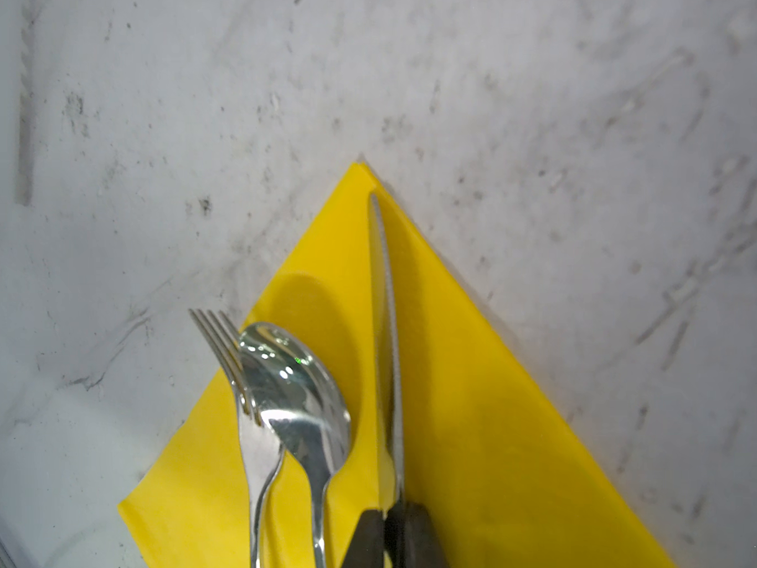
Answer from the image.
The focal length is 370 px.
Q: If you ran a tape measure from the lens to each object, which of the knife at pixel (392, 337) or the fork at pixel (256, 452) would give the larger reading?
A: the fork
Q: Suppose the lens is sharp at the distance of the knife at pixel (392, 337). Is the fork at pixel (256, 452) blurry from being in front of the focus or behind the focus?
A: behind the focus
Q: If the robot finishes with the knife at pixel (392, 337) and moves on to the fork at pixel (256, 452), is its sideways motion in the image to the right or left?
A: left
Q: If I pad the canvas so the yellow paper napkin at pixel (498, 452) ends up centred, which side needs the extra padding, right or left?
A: right
